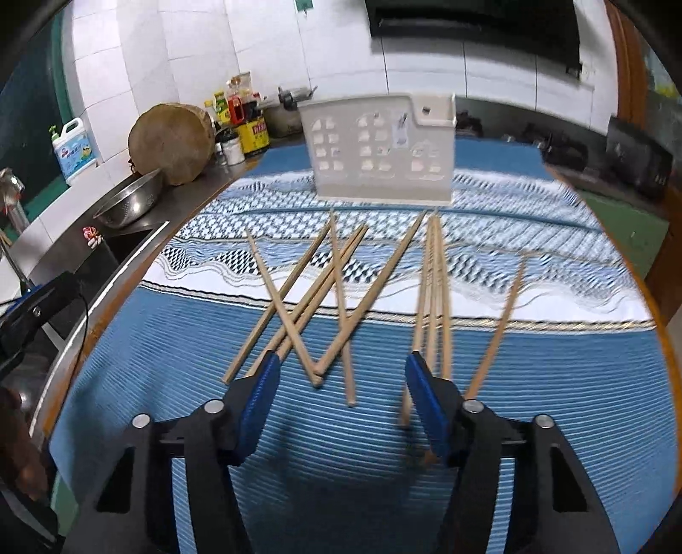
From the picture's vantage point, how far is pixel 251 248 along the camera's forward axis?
30.6 cm

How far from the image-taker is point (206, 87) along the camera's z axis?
0.692 m

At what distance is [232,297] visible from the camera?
255 mm

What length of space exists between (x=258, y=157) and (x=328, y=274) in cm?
68.5

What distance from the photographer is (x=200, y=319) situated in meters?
0.240

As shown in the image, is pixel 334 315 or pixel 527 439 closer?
pixel 527 439

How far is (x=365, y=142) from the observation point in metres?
0.278

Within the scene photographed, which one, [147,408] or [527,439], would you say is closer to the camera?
[527,439]

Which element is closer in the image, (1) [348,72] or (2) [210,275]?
(2) [210,275]

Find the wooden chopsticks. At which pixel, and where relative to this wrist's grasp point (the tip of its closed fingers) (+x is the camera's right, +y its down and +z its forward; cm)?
[340,297], offset (-0.1, -3.0, 9.5)

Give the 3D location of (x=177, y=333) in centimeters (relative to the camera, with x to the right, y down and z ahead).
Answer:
(-16.8, 4.5, 23.1)

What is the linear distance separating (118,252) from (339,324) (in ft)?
2.567

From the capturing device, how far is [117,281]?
1.190ft

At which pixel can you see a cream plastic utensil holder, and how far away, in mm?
(380, 149), 279 mm

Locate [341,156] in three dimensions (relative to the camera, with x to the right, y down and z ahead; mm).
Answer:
(2, -170, 303)

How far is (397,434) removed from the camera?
143 mm

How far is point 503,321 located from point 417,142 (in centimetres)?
21.4

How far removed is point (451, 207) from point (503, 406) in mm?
248

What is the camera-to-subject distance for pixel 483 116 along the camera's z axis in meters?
0.782
